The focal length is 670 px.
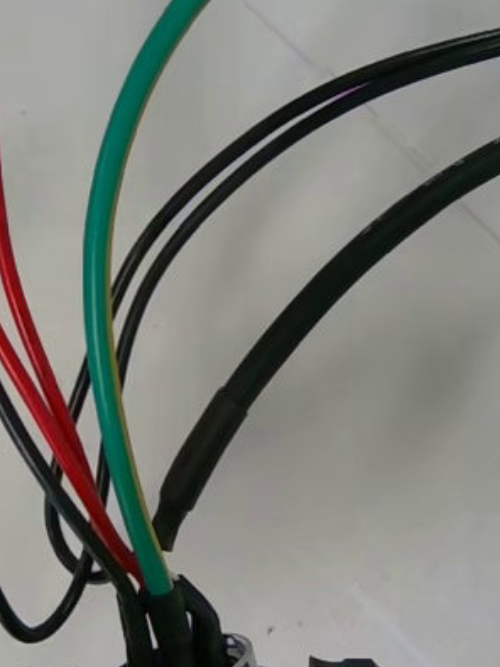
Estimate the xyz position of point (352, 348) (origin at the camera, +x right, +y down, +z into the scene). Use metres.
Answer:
(0.023, 0.004, 0.155)

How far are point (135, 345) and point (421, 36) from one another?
9.2 centimetres

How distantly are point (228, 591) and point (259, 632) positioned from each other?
1.3cm

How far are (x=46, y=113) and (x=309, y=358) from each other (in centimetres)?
8.0

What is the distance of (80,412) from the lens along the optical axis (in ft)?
0.484

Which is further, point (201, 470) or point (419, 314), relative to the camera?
point (419, 314)

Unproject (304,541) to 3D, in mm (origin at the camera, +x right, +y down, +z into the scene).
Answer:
(13, 50, 156)

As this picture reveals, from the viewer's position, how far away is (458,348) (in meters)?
0.158

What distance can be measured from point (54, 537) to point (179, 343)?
5.2cm

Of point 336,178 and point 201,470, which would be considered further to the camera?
point 336,178

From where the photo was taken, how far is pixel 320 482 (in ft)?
0.512

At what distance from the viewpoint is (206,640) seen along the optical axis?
9.0cm

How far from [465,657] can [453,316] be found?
0.087m

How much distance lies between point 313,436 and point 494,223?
0.064m

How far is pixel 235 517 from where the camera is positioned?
0.154 metres

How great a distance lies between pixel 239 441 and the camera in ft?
0.501

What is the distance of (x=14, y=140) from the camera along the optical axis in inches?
5.71

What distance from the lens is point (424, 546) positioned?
161 millimetres

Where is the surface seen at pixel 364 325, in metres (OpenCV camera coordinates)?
(0.026, -0.002, 0.155)

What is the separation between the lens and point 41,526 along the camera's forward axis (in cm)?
14.9
